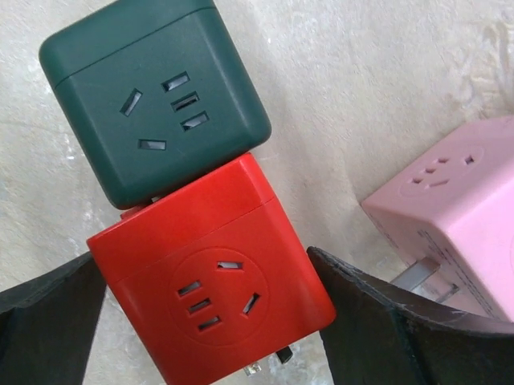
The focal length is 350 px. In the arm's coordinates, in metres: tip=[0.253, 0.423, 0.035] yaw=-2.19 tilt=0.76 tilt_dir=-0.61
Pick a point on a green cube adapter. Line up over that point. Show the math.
Green cube adapter: at (154, 101)
Spot straight below the gripper: (205, 258)
Error right in the image ≈ -0.013 m
Error up in the image ≈ 0.057 m
Image right, in the arm's axes = (cos(yaw), sin(yaw)) = (cos(-2.19), sin(-2.19)) = (-0.580, -0.814)
Image up, in the arm's axes = (-sin(yaw), cos(yaw)) = (0.814, -0.580)
Move = error right * image right + error up * image up = -0.013 * (-0.580, -0.814) + 0.057 * (0.814, -0.580) = (0.054, -0.022) m
Goal = tip + move = (0.253, 0.423) + (0.054, -0.022) = (0.307, 0.401) m
Length of the move = sqrt(0.054^2 + (-0.022)^2) = 0.058 m
Lined up before the move (within 0.02 m)? 0.058 >= 0.02, so no
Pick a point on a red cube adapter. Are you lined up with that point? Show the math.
Red cube adapter: at (214, 277)
Spot straight below the gripper: (205, 258)
Error right in the image ≈ 0.004 m
Error up in the image ≈ 0.005 m, ignoring height (the point only appears below the landing spot because of the viewpoint)
Image right, in the arm's axes = (cos(yaw), sin(yaw)) = (cos(-2.19), sin(-2.19)) = (-0.580, -0.814)
Image up, in the arm's axes = (-sin(yaw), cos(yaw)) = (0.814, -0.580)
Move = error right * image right + error up * image up = 0.004 * (-0.580, -0.814) + 0.005 * (0.814, -0.580) = (0.002, -0.006) m
Goal = tip + move = (0.253, 0.423) + (0.002, -0.006) = (0.255, 0.417) m
Length of the move = sqrt(0.002^2 + (-0.006)^2) = 0.006 m
Lined up (within 0.02 m)? 0.006 < 0.02, so yes
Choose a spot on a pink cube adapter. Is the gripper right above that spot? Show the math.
Pink cube adapter: at (483, 208)
Spot straight below the gripper: (205, 258)
Error right in the image ≈ 0.083 m
Error up in the image ≈ 0.026 m
Image right, in the arm's axes = (cos(yaw), sin(yaw)) = (cos(-2.19), sin(-2.19)) = (-0.580, -0.814)
Image up, in the arm's axes = (-sin(yaw), cos(yaw)) = (0.814, -0.580)
Move = error right * image right + error up * image up = 0.083 * (-0.580, -0.814) + 0.026 * (0.814, -0.580) = (-0.027, -0.083) m
Goal = tip + move = (0.253, 0.423) + (-0.027, -0.083) = (0.226, 0.340) m
Length of the move = sqrt((-0.027)^2 + (-0.083)^2) = 0.087 m
Lined up (within 0.02 m)? 0.087 >= 0.02, so no
